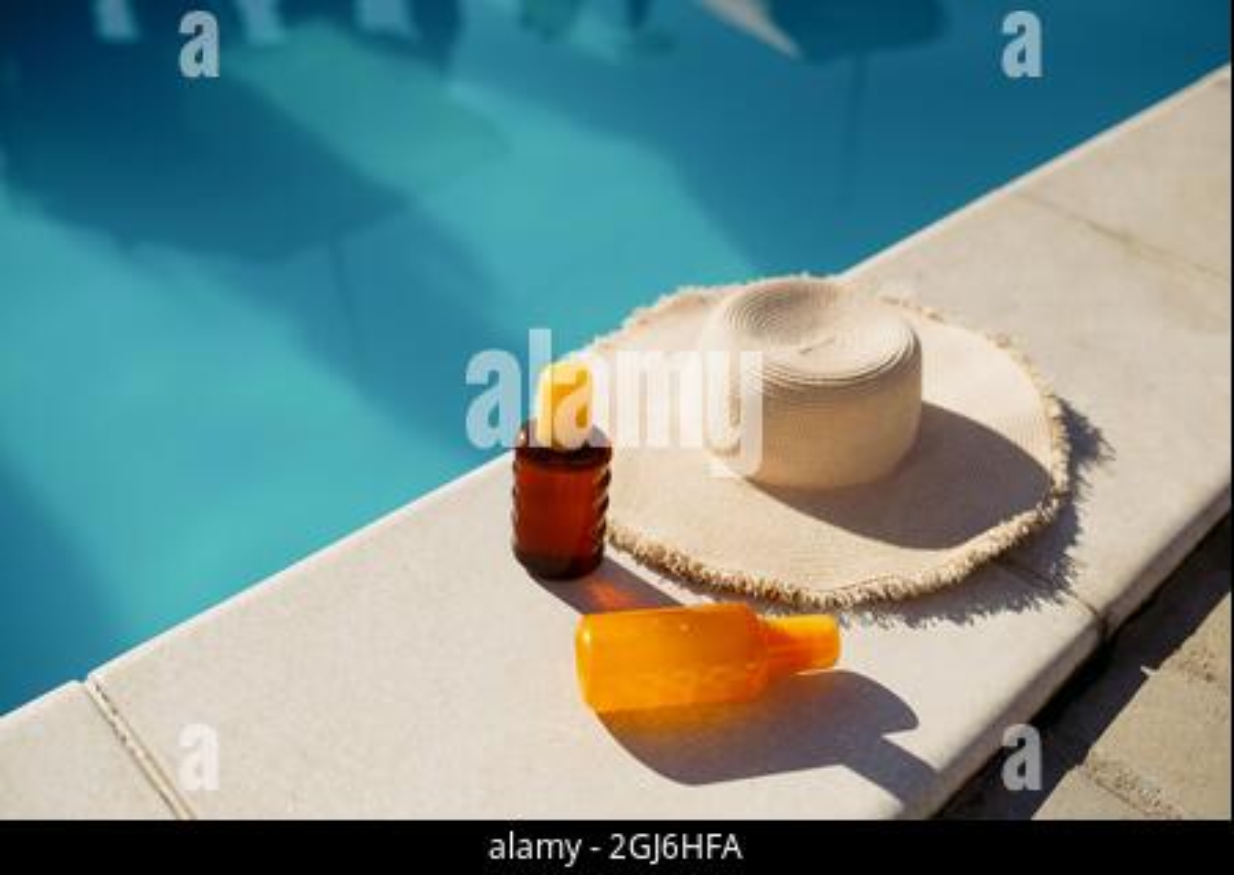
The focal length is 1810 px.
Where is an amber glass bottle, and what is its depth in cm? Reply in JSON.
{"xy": [560, 478], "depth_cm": 127.9}
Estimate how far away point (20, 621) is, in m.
1.607
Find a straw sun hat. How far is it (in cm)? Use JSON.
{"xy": [837, 448], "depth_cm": 140.2}
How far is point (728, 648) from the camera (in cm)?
125.0
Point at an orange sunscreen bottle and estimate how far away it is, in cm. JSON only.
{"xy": [695, 654], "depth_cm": 124.5}
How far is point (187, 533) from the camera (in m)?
1.715
